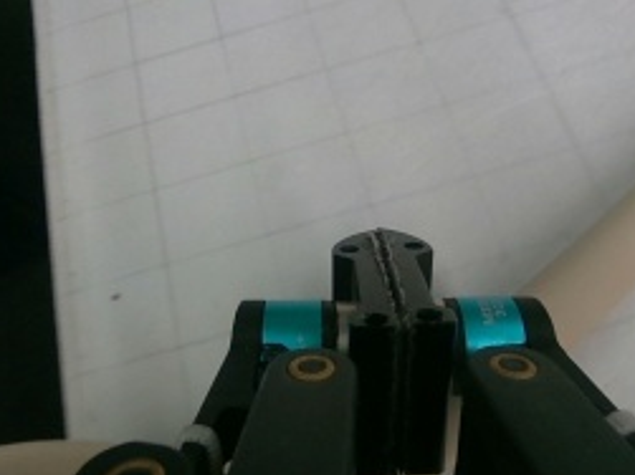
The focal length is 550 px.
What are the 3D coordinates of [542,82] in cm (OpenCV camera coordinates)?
(5.3, -3.6, 12.9)

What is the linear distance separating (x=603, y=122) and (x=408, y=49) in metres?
0.049

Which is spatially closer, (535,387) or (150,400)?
(535,387)

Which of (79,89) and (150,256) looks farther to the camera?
(79,89)

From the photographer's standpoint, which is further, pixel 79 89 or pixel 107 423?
pixel 79 89

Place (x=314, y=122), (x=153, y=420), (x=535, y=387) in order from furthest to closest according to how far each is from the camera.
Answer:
1. (x=314, y=122)
2. (x=153, y=420)
3. (x=535, y=387)

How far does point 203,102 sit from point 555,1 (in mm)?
91

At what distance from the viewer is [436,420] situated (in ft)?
0.242

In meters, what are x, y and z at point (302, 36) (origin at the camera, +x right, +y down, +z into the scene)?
(-0.004, -0.052, 0.144)

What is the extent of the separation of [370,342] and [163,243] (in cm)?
7.1

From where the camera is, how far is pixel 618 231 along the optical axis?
10.6cm

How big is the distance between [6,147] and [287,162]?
155 mm

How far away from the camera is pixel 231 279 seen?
0.121 meters

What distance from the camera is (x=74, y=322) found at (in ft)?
0.403

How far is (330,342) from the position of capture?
76mm

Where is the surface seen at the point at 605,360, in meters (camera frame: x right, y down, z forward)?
(0.056, 0.024, 0.105)

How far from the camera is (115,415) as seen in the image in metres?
0.113

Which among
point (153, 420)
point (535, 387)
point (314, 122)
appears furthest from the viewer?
point (314, 122)

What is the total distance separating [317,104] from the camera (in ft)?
0.444

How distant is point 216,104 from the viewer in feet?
0.458

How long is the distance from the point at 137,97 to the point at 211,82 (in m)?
0.020

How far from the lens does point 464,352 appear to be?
0.074 metres

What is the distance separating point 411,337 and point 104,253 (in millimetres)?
84
